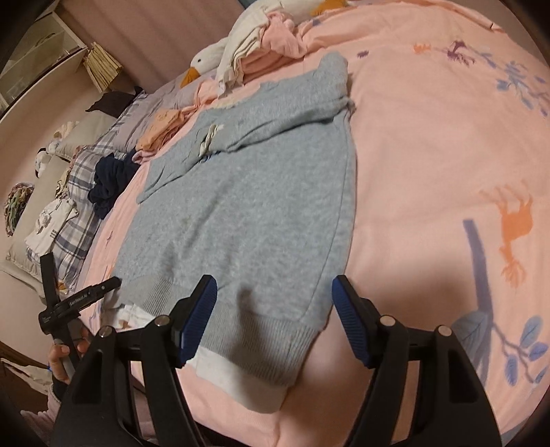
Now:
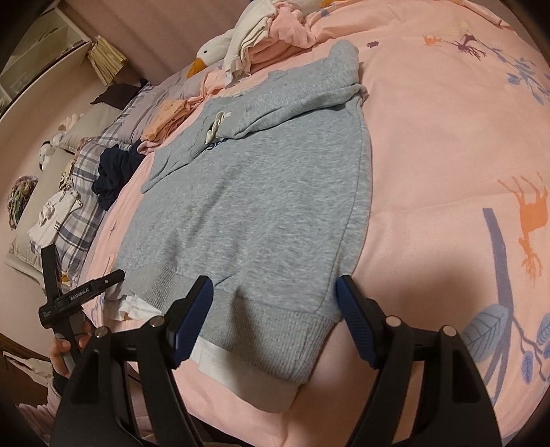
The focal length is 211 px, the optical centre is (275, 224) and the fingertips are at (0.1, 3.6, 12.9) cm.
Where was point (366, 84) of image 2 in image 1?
[354, 97]
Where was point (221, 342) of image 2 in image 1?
[216, 348]
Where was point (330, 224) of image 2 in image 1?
[315, 237]
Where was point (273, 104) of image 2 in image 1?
[264, 117]
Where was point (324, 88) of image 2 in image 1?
[313, 102]
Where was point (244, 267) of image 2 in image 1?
[236, 278]
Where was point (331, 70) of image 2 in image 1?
[320, 84]
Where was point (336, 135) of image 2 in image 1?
[323, 150]
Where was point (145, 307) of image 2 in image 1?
[144, 316]
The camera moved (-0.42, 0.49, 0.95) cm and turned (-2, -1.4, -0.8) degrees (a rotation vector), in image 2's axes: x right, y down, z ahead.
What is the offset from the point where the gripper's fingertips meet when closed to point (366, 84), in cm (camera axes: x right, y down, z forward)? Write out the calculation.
In image 1: (354, 97)
Lens distortion: too large to triangulate
Estimated depth ≈ 19.9 cm
Right of the camera ≈ 11.1 cm
Down from the camera ≈ -17.1 cm
From the fingertips = (right, down, depth) - fingertips = (11.1, -17.1, 19.9) - (0.1, 3.6, 12.9) = (11.0, -20.7, 7.0) cm
Between the fingers? no
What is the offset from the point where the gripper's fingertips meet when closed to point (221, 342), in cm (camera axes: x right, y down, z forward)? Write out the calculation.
In image 1: (216, 348)
Lens distortion: too large to triangulate
Estimated depth ≈ 12.1 cm
Right of the camera ≈ -3.6 cm
Down from the camera ≈ 7.8 cm
From the fingertips = (right, down, depth) - fingertips = (-3.6, 7.8, 12.1) - (0.1, 3.6, 12.9) = (-3.7, 4.2, -0.8) cm
Between the fingers? no
